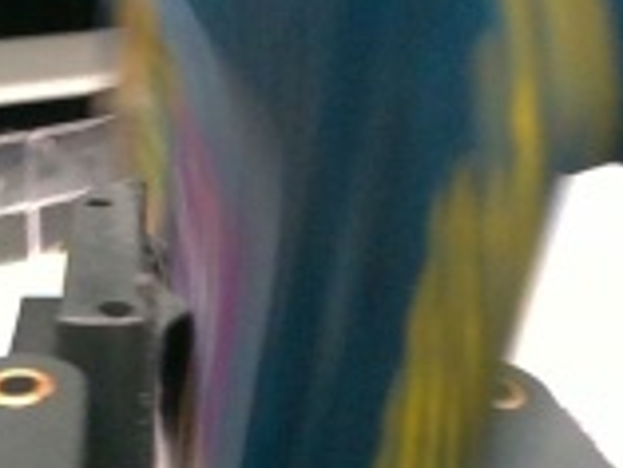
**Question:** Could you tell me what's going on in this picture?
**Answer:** A large, blurry item in dark blue, yellow, grey and purple fills the middle of the view, close to the camera. Dark grey gripper parts show at the lower left and lower right. Behind them are some white and pale surfaces against a dark background.

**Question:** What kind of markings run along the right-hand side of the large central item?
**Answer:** It has streaky yellow markings beside the dark blue.

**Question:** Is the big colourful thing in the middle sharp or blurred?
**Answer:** It is blurred.

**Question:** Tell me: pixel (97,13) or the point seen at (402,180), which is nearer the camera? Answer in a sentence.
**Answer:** Comparing pixel (97,13) and the point seen at (402,180), the smaller distance from the camera belongs to the point seen at (402,180).

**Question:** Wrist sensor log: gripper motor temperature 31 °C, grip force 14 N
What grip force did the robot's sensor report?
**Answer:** 14 N

